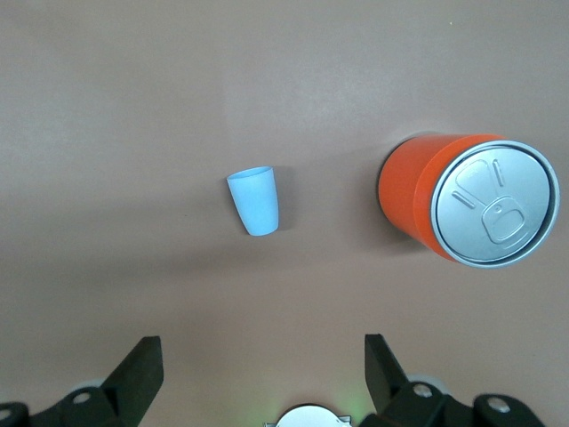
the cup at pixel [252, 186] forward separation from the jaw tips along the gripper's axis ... 402 mm
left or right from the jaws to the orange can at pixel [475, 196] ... right
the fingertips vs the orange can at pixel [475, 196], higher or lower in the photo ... lower
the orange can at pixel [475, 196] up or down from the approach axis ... up
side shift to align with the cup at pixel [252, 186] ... left 41 mm
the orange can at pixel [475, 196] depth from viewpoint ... 432 mm
